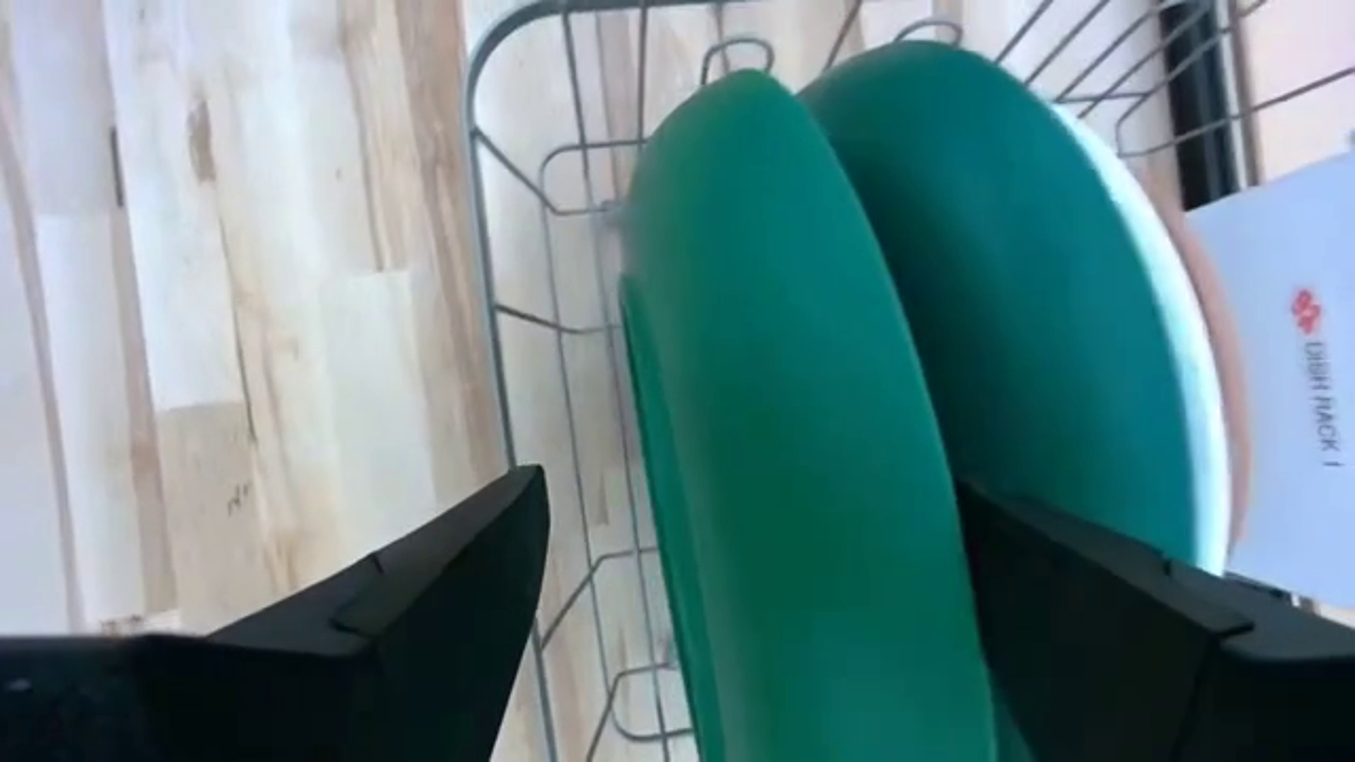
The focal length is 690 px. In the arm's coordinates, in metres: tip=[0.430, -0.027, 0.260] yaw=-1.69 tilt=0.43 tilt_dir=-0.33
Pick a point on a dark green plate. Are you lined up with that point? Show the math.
Dark green plate: at (807, 519)
Where the gripper would land: (750, 501)
Error right in the picture ~ 0.005 m
Error up in the picture ~ -0.001 m
Picture right, in the arm's axes = (cos(yaw), sin(yaw)) = (cos(-1.69), sin(-1.69)) = (-0.119, -0.993)
Picture up, in the arm's axes = (-sin(yaw), cos(yaw)) = (0.993, -0.119)
Move = error right * picture right + error up * picture up = 0.005 * (-0.119, -0.993) + (-0.001) * (0.993, -0.119) = (-0.002, -0.005) m
Goal = tip + move = (0.430, -0.027) + (-0.002, -0.005) = (0.428, -0.032) m
Length of the move = sqrt((-0.002)**2 + (-0.005)**2) = 0.005 m
Lined up (within 0.02 m)? 0.005 < 0.02, so yes
